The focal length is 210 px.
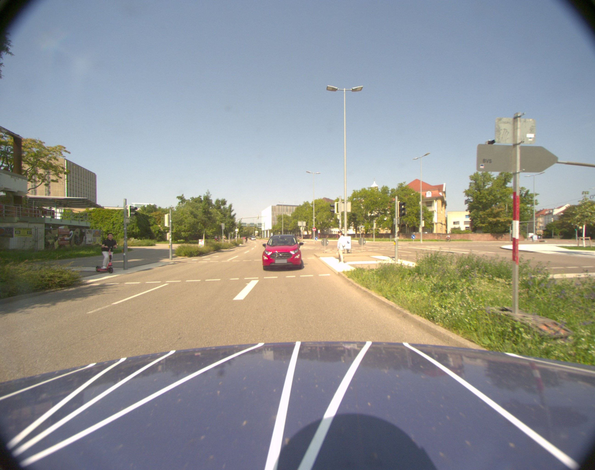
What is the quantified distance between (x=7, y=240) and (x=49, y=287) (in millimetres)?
14439

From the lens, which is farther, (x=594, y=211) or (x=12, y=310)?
(x=594, y=211)

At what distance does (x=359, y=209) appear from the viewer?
6277cm

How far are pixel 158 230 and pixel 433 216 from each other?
2907 inches

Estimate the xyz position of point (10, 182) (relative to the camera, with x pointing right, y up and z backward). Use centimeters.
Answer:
(-2548, 485, -1849)

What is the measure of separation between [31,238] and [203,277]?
14601mm

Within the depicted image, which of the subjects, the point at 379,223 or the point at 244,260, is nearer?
the point at 244,260

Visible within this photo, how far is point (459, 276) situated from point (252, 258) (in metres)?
13.0

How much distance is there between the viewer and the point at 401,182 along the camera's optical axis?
6731 centimetres

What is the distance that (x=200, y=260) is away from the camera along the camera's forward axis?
15.4 metres

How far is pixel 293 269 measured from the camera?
357 inches

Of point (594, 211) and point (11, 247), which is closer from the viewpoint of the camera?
point (11, 247)

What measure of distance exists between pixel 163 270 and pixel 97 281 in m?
2.68

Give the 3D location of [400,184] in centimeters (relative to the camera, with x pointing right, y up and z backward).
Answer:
(3281, 1716, -6759)

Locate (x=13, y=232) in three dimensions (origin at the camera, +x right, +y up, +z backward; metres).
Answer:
(-18.44, 0.32, -13.51)

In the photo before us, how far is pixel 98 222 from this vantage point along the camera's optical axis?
33.8 metres

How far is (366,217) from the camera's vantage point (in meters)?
74.6

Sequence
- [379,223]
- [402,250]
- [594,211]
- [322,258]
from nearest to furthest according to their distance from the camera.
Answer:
[322,258], [402,250], [594,211], [379,223]

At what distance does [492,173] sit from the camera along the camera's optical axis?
2.62 metres

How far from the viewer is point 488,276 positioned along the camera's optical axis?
17.1 ft

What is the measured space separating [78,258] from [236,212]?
66.0 ft

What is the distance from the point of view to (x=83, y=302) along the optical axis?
228 inches

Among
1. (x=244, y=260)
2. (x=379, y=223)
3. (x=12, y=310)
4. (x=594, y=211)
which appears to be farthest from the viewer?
(x=379, y=223)
